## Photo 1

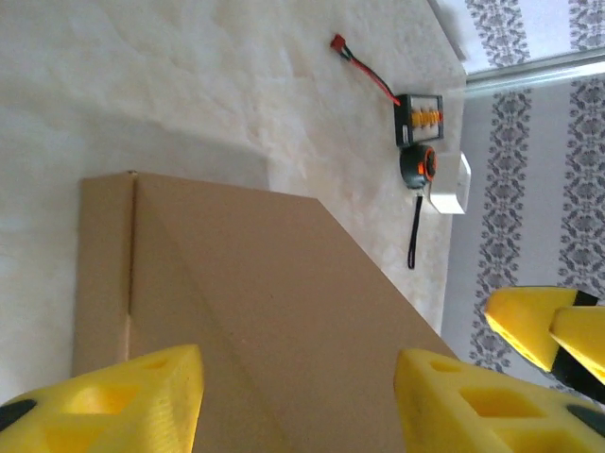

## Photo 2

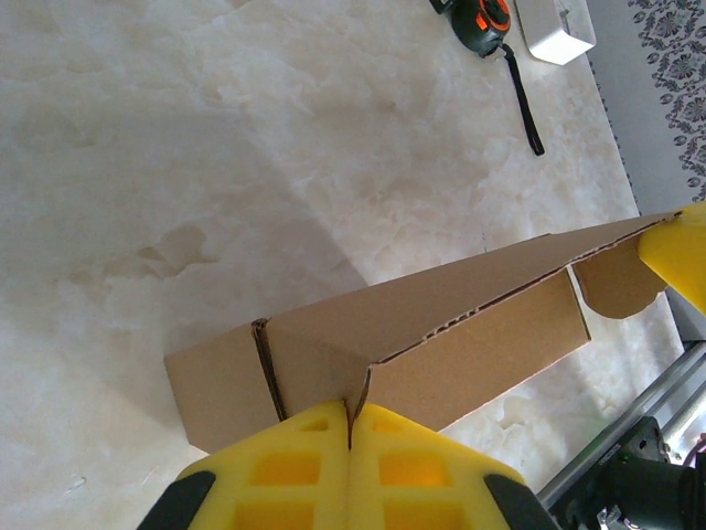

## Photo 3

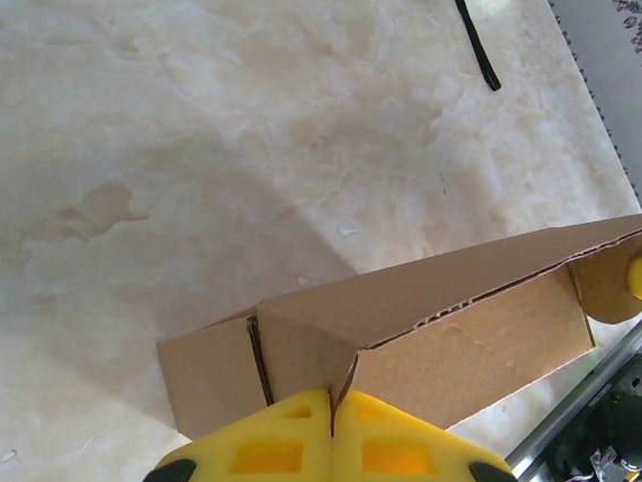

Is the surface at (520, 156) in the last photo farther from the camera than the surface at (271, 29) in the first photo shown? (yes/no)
yes

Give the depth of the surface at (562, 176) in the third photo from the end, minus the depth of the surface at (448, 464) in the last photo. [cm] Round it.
62 centimetres

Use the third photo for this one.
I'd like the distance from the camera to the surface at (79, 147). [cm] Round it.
25 centimetres

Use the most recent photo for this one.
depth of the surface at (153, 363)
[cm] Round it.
24 centimetres

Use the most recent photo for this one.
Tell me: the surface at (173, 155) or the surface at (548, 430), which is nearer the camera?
the surface at (173, 155)

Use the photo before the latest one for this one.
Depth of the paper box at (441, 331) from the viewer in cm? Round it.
9 centimetres

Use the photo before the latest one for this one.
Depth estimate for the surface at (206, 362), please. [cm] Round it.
18 centimetres

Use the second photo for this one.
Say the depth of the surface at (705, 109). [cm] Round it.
56 centimetres

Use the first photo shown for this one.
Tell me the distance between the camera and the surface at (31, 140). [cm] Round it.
18 centimetres

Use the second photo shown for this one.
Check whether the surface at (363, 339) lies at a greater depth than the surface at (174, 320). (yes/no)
no

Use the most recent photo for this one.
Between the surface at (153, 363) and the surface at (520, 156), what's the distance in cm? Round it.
40 centimetres

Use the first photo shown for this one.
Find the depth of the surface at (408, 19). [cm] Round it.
51 centimetres

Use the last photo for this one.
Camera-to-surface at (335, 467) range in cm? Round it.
6 centimetres

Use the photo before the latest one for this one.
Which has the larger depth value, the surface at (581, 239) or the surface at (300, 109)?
the surface at (300, 109)

